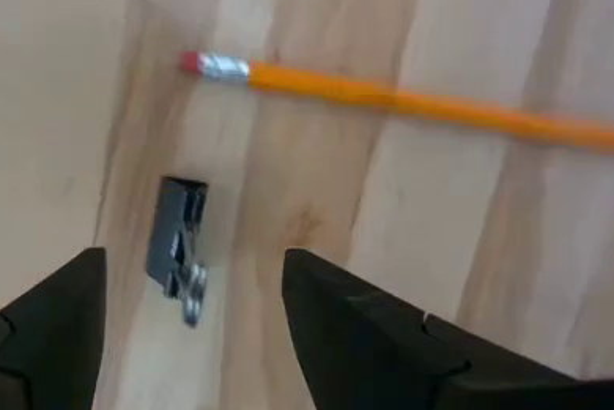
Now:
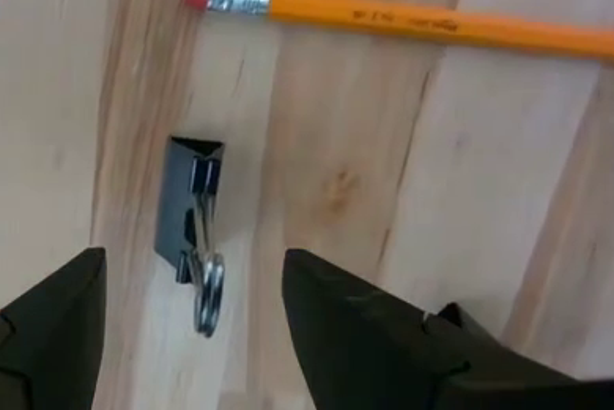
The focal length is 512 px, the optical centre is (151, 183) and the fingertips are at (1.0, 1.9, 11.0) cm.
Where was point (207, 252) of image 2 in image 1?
[195, 261]
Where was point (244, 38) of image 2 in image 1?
[228, 100]
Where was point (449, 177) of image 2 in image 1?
[393, 223]
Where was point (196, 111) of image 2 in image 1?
[185, 156]
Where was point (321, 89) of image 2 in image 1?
[289, 145]
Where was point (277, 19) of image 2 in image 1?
[255, 87]
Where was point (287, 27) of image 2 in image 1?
[262, 94]
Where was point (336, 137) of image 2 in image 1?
[299, 185]
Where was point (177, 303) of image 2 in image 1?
[162, 321]
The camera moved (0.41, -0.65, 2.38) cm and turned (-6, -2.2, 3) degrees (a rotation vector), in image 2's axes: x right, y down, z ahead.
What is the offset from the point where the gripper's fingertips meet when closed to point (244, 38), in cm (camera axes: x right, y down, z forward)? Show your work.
Same point in image 1: (228, 100)
Lens distortion: small
Corrected for the turn = (228, 100) rotated by (6, 2.2, -3) degrees = (244, 38)
Shift in x = 244 - 244 = 0 px, too small to triangulate
Depth ≈ 11.7 cm
Right of the camera = (x - centre x) · depth / focal length = (244 - 151) · 11.7 / 512 = 2.1 cm
Down from the camera = (y - centre y) · depth / focal length = (38 - 183) · 11.7 / 512 = -3.3 cm
From the fingertips = (right, down, depth) - fingertips = (2.1, -3.3, 11.7) - (1.0, 1.9, 11.0) = (1.1, -5.2, 0.7) cm
Would the fingertips close on that exact spot? no
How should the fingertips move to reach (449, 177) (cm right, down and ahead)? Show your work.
Same point in image 1: (393, 223)
Lens distortion: small
Corrected for the turn = (393, 223) rotated by (6, 2.2, -3) degrees = (418, 156)
Shift in x = 418 - 449 = -31 px
Pixels from centre = 418 - 151 = 267 px
Depth = (focal length · move right - pixels from centre · move ahead) / shift = (512 · 0.41 - 267 · 2.38) / (-31) = (209.92 - 635.46) / (-31) = -425.54 / (-31) = 13.7 cm
Right of the camera = (x - centre x) · depth / focal length = (449 - 151) · 13.7 / 512 = 8.0 cm
Down from the camera = (y - centre y) · depth / focal length = (177 - 183) · 13.7 / 512 = -0.2 cm
From the fingertips = (right, down, depth) - fingertips = (8.0, -0.2, 13.7) - (1.0, 1.9, 11.0) = (7.0, -2.1, 2.7) cm
Would the fingertips close on that exact spot? no
